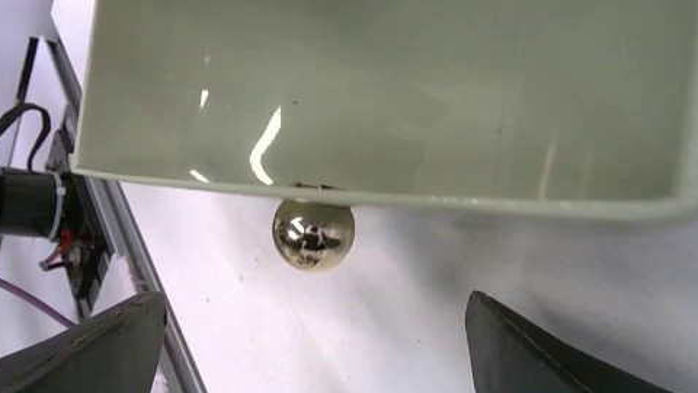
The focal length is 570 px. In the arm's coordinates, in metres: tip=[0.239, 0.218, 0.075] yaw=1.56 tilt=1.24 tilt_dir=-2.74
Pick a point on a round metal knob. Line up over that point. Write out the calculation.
Round metal knob: at (314, 233)
Where the gripper would land: (460, 312)
Error right in the picture ≈ 0.001 m
Error up in the picture ≈ 0.019 m
Picture right, in the arm's axes = (cos(yaw), sin(yaw)) = (cos(1.56), sin(1.56)) = (0.011, 1.000)
Picture up, in the arm's axes = (-sin(yaw), cos(yaw)) = (-1.000, 0.011)
Move = error right × picture right + error up × picture up = 0.001 × (0.011, 1.000) + 0.019 × (-1.000, 0.011) = (-0.019, 0.001) m
New position = tip + move = (0.239, 0.218) + (-0.019, 0.001) = (0.220, 0.219) m
Length of the move = √((-0.019)² + 0.001²) = 0.019 m
Lined up before moving (within 0.02 m)? 0.019 < 0.02, so yes
